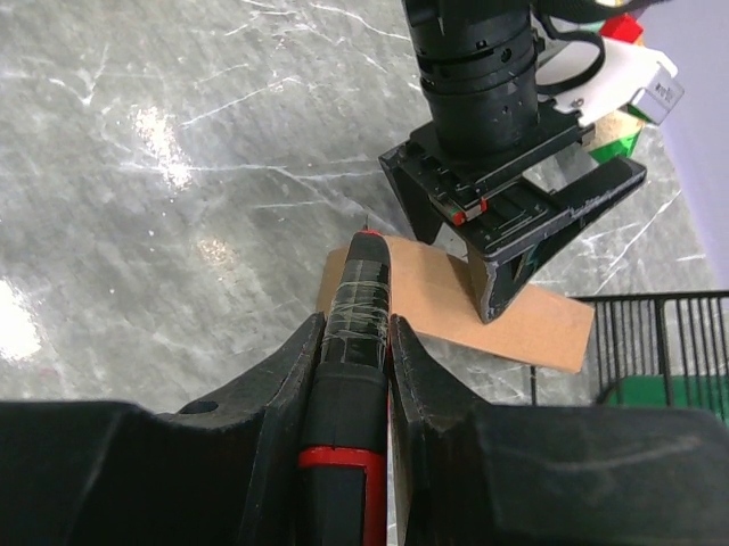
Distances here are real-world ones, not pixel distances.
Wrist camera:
> What's the length of the vector from point column 78, row 315 to point column 236, row 168?
0.141 m
> What's the length of the vector from point column 466, row 267 to point column 288, row 286?
0.132 m
> What's the length of the vector from point column 224, row 155 to point column 622, row 126?
0.333 m
> depth from camera for point column 78, row 315
0.275 m
